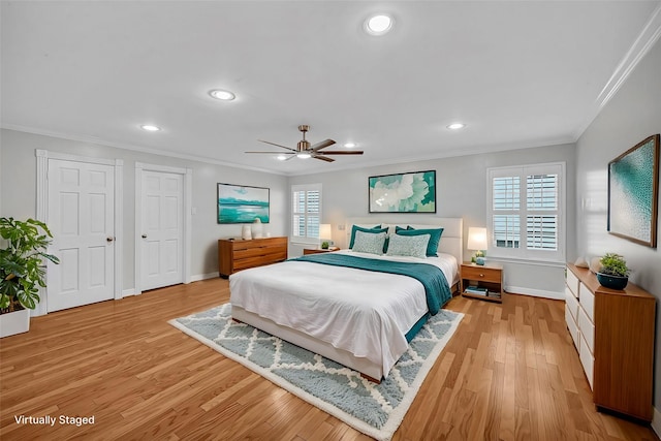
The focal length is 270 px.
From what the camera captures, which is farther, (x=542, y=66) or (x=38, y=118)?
(x=38, y=118)

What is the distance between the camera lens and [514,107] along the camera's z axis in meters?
2.80

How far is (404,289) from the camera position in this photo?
2631 millimetres

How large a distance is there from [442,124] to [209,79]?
258 centimetres

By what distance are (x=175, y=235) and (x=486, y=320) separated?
200 inches

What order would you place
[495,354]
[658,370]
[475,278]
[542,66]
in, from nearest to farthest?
[658,370]
[542,66]
[495,354]
[475,278]

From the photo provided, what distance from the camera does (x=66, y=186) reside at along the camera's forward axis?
3736 mm

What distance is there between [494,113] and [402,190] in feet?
7.87

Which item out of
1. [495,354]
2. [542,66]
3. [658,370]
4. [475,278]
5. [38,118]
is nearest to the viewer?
[658,370]

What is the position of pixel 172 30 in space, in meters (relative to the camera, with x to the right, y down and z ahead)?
(-0.93, -1.13, 1.63)

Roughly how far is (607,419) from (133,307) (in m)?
4.99

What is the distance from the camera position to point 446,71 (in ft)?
6.82

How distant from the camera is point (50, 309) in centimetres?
361

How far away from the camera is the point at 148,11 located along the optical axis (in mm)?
1478

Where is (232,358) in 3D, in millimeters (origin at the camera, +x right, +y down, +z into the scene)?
(-881, 1249, 2473)

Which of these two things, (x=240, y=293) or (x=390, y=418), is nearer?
(x=390, y=418)

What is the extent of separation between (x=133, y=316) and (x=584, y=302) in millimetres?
4740

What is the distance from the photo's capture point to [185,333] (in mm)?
2992

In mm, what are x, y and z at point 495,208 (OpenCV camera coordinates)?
(2654, -200, 4414)

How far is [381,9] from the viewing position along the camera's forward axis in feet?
4.75

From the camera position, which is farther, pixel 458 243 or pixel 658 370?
pixel 458 243

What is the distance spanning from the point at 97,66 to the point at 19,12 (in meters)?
0.52

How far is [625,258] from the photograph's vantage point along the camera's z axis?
2.15m
